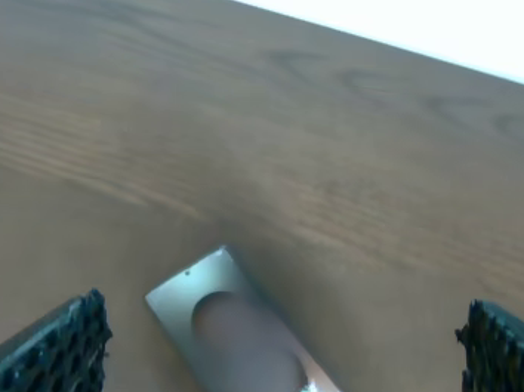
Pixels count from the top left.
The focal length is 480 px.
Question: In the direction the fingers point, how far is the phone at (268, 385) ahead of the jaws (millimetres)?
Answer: 160 mm.

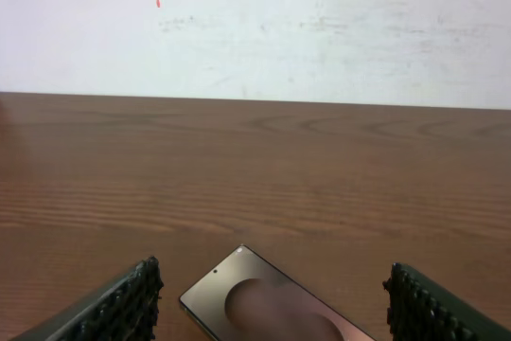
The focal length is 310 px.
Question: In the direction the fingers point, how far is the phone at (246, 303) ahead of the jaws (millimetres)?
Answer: 105 mm.

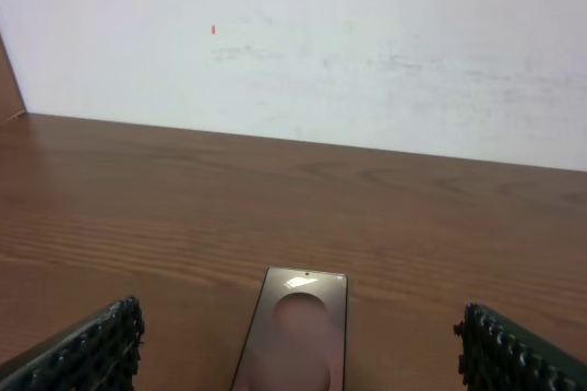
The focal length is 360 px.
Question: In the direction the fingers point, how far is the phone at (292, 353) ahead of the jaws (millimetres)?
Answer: 121 mm.

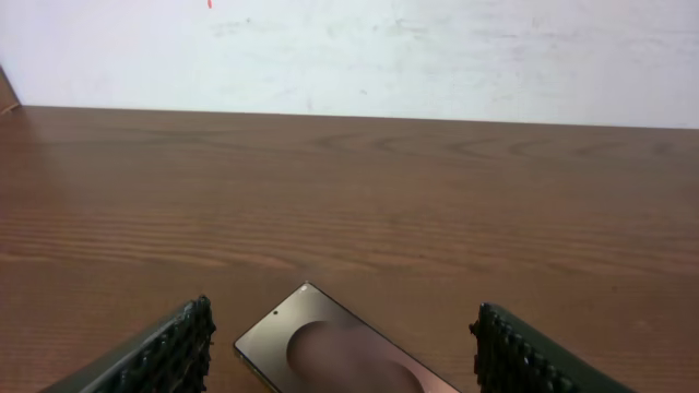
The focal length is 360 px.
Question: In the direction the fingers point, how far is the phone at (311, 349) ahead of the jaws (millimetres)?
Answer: 105 mm.

